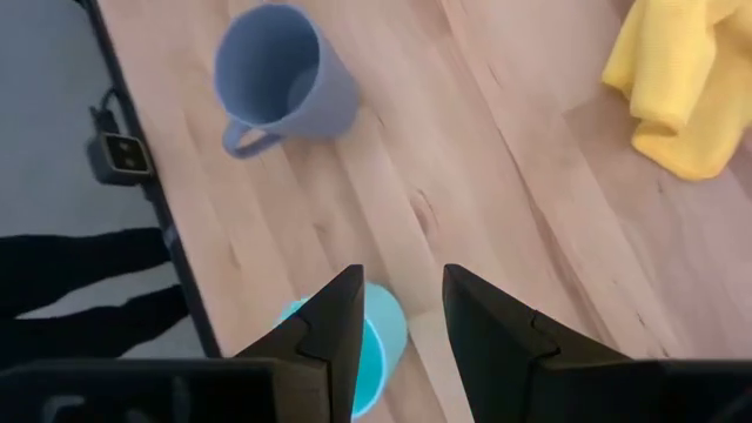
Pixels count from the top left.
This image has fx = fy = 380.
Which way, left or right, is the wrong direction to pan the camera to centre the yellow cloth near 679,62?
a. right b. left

b

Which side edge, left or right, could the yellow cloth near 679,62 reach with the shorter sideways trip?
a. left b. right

b

